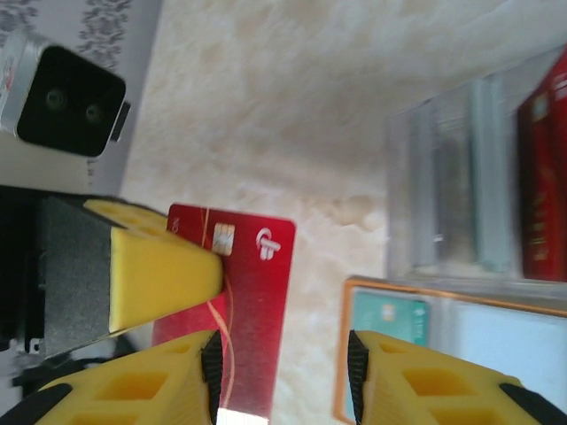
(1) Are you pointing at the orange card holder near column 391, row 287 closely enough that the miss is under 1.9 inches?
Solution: no
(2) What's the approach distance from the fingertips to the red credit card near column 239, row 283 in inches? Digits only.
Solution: 1.5
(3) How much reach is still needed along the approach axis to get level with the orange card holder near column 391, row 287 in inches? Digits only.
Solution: 5.2
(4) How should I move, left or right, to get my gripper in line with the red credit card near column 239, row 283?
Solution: left
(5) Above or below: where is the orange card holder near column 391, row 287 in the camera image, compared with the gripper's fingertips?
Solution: above
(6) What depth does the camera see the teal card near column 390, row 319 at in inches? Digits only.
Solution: 9.3
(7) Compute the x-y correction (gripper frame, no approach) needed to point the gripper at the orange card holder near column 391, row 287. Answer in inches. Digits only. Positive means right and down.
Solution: 3.0, 3.1
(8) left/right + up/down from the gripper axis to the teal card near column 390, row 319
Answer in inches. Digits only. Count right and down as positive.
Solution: 2.8, 3.7
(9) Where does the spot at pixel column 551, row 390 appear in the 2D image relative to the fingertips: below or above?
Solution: below
